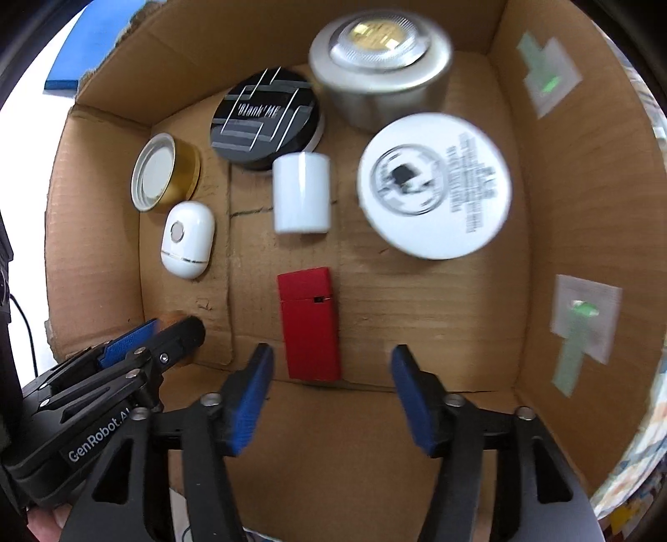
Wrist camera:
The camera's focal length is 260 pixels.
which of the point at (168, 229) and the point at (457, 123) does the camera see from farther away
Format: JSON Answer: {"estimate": "point at (168, 229)"}
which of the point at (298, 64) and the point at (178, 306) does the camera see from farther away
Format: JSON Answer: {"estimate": "point at (178, 306)"}
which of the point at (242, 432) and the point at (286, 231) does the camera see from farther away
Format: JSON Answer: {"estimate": "point at (286, 231)"}
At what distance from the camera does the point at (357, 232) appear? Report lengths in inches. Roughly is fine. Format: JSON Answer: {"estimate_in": 5}
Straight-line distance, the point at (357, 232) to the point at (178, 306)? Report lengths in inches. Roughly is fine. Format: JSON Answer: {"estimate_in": 5}
